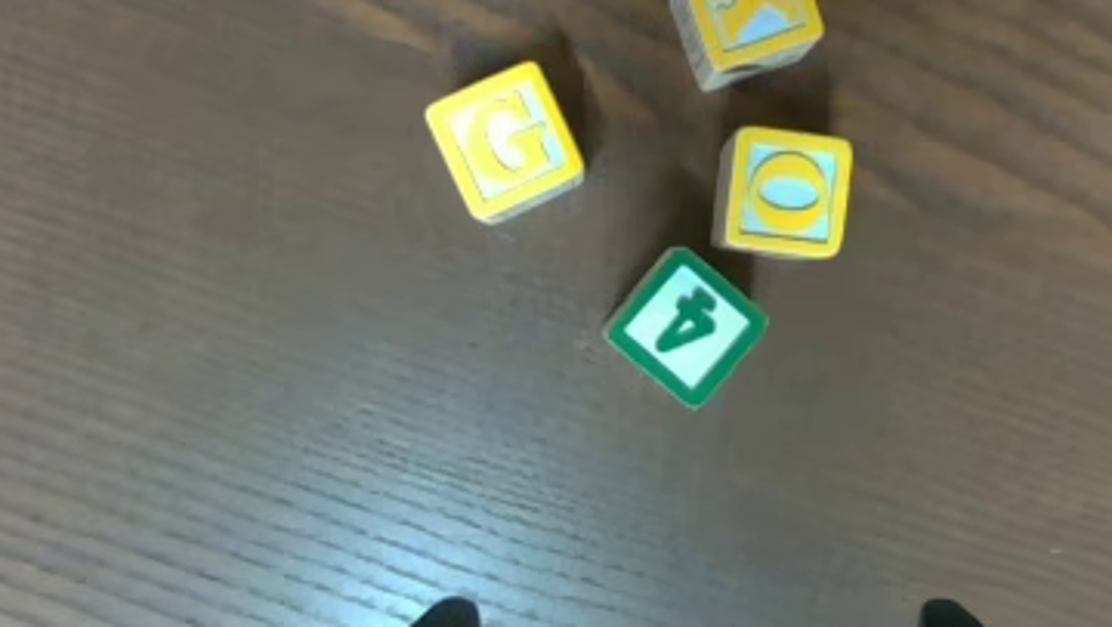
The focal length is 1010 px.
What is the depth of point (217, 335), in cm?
26.6
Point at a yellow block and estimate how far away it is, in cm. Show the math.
Position in the image: (511, 152)
Edges: (479, 86), (535, 206)
Apparent size = sqrt((535 - 479)^2 + (206 - 86)^2) = 132 px
True size: about 3.2 cm
Depth = focal length * true size / apparent size = 1010 * 3.2 / 132 = 24.5 cm
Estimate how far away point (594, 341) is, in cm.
27.6
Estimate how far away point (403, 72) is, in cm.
26.9
